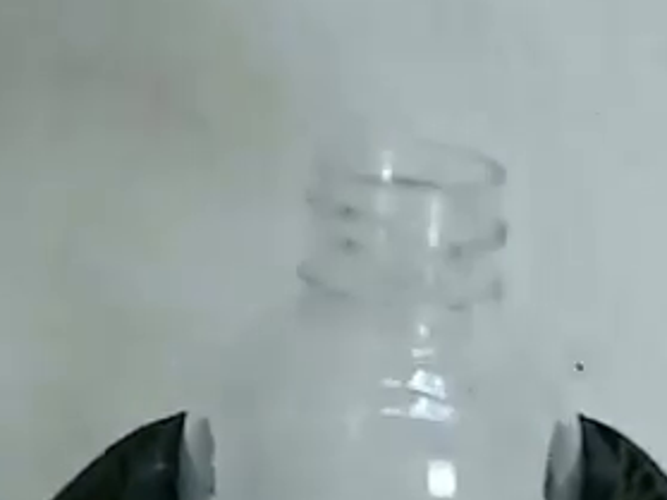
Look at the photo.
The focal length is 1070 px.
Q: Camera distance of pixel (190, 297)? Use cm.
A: 18.3 cm
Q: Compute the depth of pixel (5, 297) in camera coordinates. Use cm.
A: 18.3 cm
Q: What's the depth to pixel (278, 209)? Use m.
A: 0.180 m
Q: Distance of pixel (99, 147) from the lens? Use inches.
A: 7.0 in
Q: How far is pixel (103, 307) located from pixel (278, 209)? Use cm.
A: 3.4 cm
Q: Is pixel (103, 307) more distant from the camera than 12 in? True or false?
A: false
